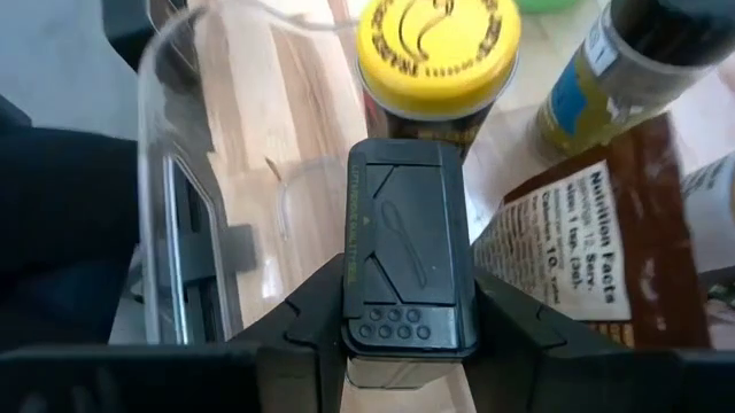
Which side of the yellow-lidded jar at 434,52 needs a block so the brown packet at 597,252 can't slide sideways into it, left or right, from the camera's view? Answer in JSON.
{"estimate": "right"}
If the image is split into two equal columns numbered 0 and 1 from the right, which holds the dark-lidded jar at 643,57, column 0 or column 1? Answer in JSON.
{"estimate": "column 0"}
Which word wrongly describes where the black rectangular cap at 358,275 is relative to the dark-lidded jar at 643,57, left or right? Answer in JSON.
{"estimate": "right"}
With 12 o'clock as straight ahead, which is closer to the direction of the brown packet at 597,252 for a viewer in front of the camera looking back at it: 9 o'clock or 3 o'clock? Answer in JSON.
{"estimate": "9 o'clock"}
